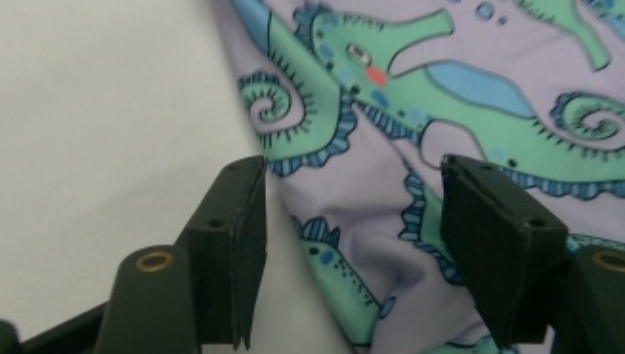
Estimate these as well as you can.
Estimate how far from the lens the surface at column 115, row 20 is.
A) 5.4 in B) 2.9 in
A) 5.4 in
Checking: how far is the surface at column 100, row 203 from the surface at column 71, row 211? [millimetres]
8 mm
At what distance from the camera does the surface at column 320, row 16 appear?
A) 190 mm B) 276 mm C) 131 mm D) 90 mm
C) 131 mm
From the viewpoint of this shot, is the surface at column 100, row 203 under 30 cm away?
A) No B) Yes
B) Yes
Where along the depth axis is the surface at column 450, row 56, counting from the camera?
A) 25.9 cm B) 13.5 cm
B) 13.5 cm
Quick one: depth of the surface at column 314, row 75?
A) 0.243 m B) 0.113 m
B) 0.113 m
